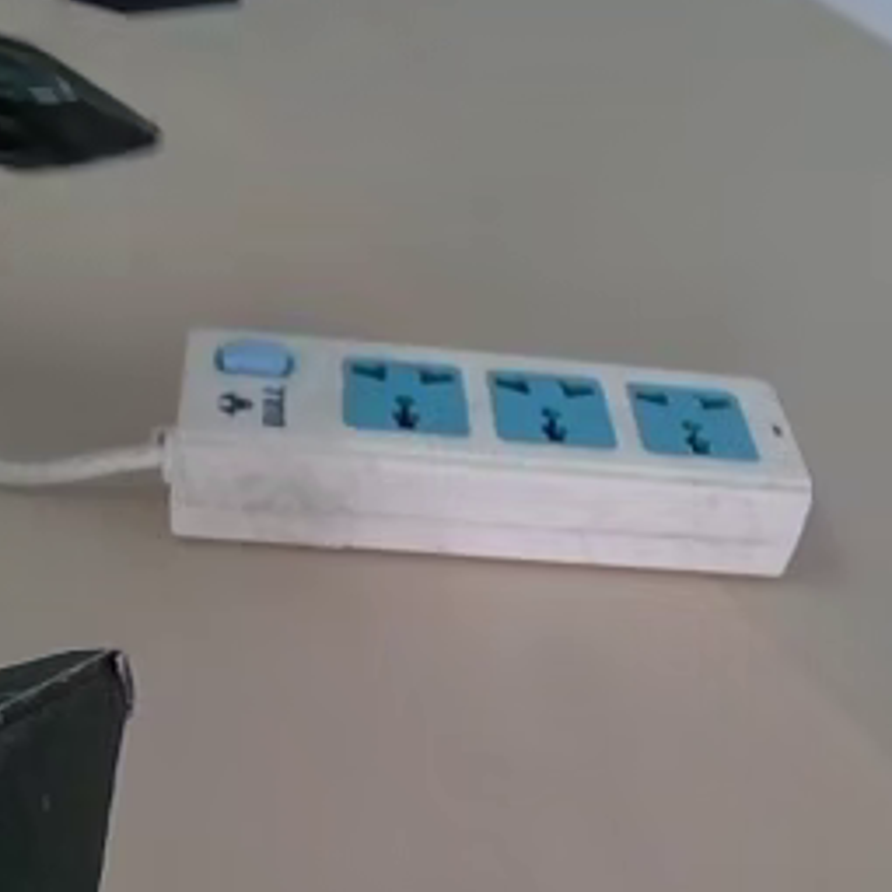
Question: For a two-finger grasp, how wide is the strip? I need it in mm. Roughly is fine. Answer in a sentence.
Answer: Measured across, the strip comes to 59 millimetres.

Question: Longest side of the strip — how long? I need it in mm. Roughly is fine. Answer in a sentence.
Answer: Measured along its longest side, the strip is about 170 millimetres.

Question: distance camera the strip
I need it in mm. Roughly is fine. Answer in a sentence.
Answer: Seen from the camera, the strip lies at a depth of 367 millimetres.

